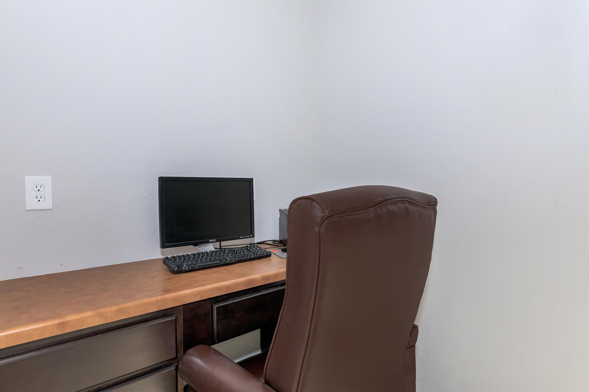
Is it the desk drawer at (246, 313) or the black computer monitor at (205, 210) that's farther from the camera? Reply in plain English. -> The farther one is the black computer monitor.
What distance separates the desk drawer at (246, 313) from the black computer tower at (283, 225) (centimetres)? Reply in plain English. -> I get 64cm.
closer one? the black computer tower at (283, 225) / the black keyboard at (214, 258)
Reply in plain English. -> Should be the black keyboard.
